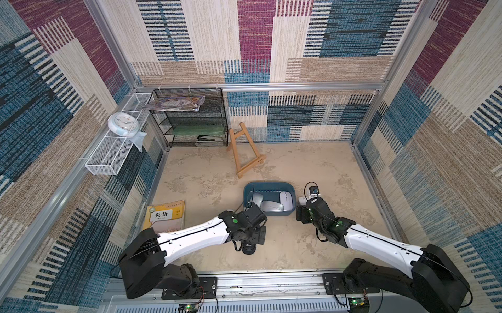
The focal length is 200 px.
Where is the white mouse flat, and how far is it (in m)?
(285, 197), 0.961 m
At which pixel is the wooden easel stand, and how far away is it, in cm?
(260, 158), 108.8 cm
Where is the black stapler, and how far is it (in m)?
(201, 137), 1.107 m
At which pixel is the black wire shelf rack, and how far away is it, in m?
(204, 126), 1.121 m
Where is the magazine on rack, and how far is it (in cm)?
(189, 103), 88.8 cm
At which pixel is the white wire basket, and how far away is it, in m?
(108, 159), 0.711 m
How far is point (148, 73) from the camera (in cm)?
90.1
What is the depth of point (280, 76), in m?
0.93
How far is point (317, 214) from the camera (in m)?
0.67
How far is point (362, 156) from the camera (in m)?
1.20
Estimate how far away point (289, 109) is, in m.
1.09
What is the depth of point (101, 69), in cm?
75.2
